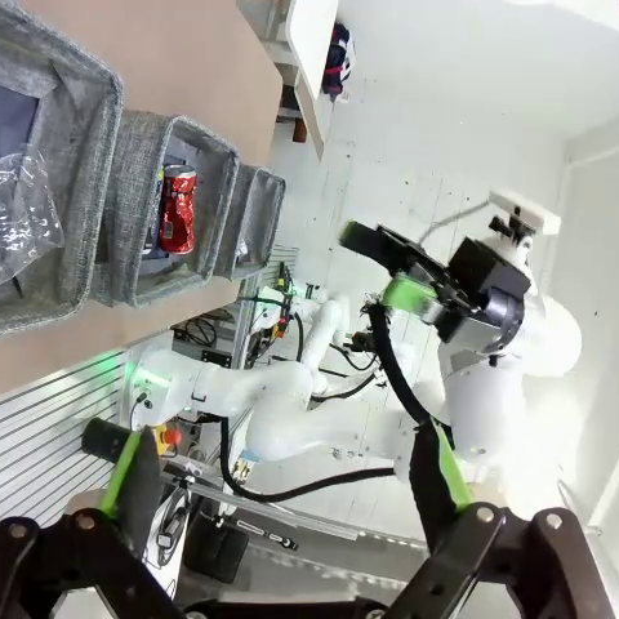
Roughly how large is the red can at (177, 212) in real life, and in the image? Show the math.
True span: about 12.9 cm
Endpoints: (177, 253), (179, 165)
Span in pixels = sqrt((179 - 177)^2 + (253 - 165)^2) = 88 px
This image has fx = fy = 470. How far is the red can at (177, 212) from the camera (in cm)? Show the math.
Distance from the camera = focal length * true span / span in pixels = 470 * 12.9 / 88 = 68.9 cm
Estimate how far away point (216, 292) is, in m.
1.036
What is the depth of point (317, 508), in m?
4.106
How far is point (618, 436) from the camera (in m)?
1.747
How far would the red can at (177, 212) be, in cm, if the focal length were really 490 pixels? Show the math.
Distance from the camera = focal length * true span / span in pixels = 490 * 12.9 / 88 = 71.8 cm
